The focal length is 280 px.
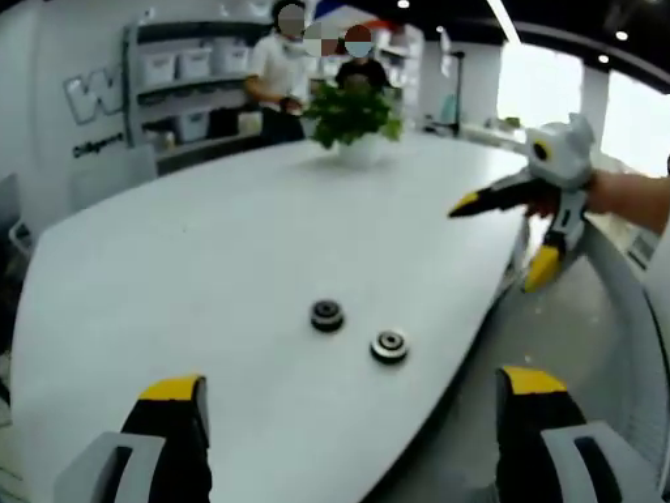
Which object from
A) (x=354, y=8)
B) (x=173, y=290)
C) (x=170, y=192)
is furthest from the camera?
(x=354, y=8)

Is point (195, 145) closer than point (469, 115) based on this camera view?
Yes

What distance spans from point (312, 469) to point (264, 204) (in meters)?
0.60

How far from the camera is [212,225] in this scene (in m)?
0.58

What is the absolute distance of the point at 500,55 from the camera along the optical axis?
11.386 feet

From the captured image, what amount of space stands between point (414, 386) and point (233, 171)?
93.8 cm

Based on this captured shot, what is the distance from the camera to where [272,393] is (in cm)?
25.8

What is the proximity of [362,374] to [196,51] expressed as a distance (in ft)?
7.58

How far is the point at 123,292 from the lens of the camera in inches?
14.91

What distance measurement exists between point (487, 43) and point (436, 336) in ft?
18.92

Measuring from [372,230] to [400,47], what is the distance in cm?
414.9

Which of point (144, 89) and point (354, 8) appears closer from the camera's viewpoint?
point (144, 89)

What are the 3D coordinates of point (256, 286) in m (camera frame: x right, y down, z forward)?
(-0.118, 0.053, 0.405)

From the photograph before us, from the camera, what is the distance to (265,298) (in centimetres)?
38.4

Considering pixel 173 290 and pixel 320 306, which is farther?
pixel 173 290

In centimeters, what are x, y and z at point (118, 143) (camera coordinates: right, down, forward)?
(-196.0, -95.6, 178.5)

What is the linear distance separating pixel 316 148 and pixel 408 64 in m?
3.67

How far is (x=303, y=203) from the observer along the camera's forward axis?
2.217 feet

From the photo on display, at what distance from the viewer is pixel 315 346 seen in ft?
1.03

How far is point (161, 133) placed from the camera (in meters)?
1.73

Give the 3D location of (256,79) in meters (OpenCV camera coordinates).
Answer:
(-0.484, -1.035, 1.397)

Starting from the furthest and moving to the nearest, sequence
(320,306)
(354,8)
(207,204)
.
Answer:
(354,8) > (207,204) > (320,306)

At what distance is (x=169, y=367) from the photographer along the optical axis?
0.27 meters
